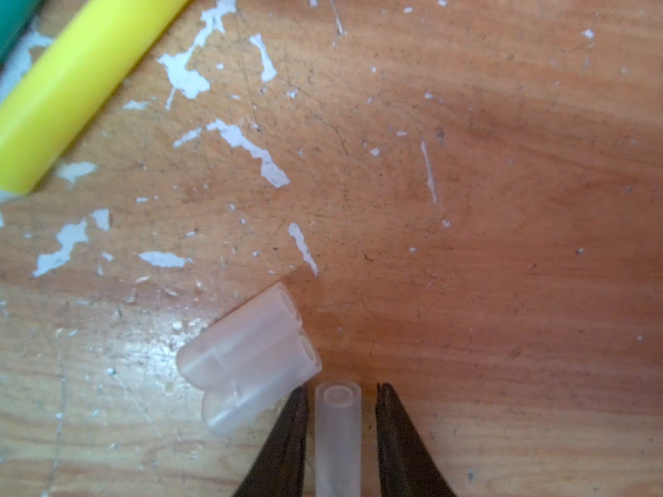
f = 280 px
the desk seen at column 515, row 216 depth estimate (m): 0.098
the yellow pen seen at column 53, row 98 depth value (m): 0.082
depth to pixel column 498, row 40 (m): 0.095
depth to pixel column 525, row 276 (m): 0.099
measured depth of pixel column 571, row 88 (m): 0.096
